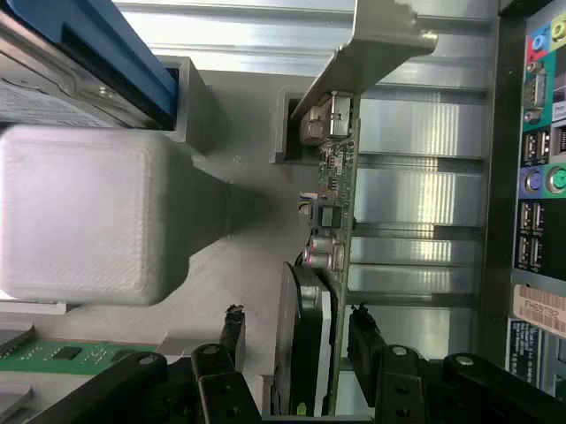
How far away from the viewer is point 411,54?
0.078 metres

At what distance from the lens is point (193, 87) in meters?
0.160

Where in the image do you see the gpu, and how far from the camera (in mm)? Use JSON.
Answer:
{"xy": [329, 222], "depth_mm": 123}

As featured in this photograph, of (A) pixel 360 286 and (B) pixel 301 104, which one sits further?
(A) pixel 360 286

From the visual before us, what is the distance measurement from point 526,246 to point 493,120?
0.224 ft

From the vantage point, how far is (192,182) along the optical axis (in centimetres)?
7.2

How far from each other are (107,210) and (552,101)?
197mm

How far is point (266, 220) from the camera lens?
194 mm

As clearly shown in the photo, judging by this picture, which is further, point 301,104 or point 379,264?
point 379,264

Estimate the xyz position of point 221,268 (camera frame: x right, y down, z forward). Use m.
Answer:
(-0.034, 0.030, 0.194)

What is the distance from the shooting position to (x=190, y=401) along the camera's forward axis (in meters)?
0.093

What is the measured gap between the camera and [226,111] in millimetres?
191

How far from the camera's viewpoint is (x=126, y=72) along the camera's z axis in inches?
4.30

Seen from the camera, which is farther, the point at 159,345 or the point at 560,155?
the point at 159,345

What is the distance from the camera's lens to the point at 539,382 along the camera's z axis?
186 mm

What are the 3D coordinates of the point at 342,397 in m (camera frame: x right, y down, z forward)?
(0.036, 0.107, 0.203)

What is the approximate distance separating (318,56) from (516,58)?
0.104 meters

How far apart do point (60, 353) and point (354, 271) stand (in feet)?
0.536
